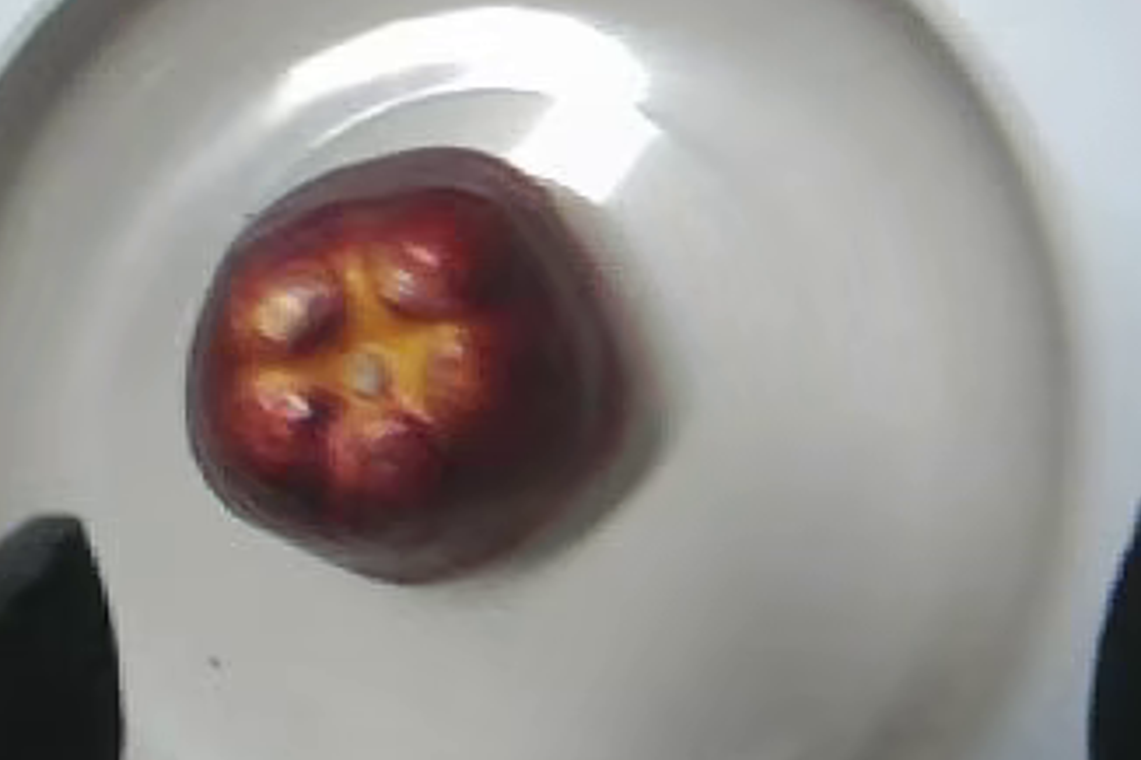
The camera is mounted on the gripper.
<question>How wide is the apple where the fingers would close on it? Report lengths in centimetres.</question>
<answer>It measures about 7.5 cm.</answer>
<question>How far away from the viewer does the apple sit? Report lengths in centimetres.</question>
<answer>About 27.5 cm from the camera.</answer>
